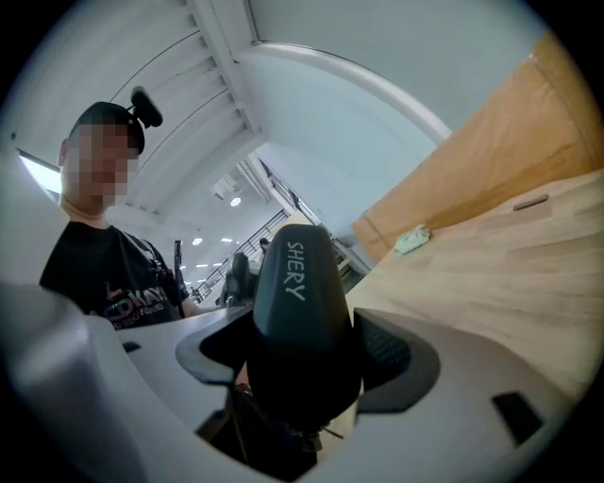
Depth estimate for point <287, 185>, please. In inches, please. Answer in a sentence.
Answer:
The distance between the lens and point <287, 185> is 106.2 in.
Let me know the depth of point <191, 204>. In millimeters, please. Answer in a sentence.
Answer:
Seen from the camera, point <191, 204> lies at a depth of 1752 mm.
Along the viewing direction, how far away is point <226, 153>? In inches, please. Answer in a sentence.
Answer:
From the lens, point <226, 153> is about 62.9 in away.
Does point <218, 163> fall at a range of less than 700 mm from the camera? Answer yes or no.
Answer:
No
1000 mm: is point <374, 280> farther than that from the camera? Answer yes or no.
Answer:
No
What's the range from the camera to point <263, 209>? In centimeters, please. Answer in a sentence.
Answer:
Measured from the camera, point <263, 209> is 502.8 cm away.
